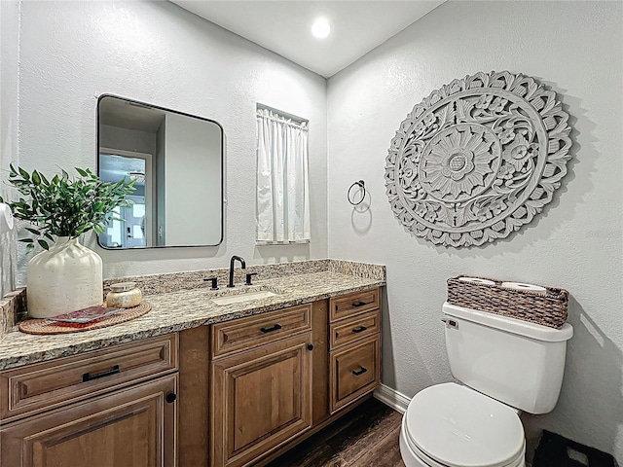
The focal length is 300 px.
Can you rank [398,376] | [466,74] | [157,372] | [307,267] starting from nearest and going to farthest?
[157,372] < [466,74] < [398,376] < [307,267]

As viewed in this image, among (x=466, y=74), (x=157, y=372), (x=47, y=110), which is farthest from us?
(x=466, y=74)

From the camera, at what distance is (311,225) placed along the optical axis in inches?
96.2

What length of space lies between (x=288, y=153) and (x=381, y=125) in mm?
708

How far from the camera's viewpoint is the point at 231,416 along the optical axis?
1354mm

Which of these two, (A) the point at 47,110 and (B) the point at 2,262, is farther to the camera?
(A) the point at 47,110

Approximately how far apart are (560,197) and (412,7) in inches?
55.1

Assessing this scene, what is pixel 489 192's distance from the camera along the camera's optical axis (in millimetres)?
1562

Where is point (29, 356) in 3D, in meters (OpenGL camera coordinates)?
(-0.85, -0.37, -0.90)

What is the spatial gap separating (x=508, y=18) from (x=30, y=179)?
2384mm

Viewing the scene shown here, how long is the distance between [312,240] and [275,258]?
0.38 meters

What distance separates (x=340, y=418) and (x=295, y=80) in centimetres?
245

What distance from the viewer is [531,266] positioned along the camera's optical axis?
4.80 ft

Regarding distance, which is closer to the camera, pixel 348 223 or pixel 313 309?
pixel 313 309

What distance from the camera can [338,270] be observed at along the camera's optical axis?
244 cm

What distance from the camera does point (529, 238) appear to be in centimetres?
147

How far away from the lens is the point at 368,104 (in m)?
2.20

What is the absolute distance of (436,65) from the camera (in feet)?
5.95

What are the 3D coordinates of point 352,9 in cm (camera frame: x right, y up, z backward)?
(25, 137, -180)

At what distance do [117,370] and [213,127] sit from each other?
1.45 meters

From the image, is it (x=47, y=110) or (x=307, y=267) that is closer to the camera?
(x=47, y=110)

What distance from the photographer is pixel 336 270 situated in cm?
245

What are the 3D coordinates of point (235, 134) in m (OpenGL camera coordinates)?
(-0.52, 0.67, -2.02)
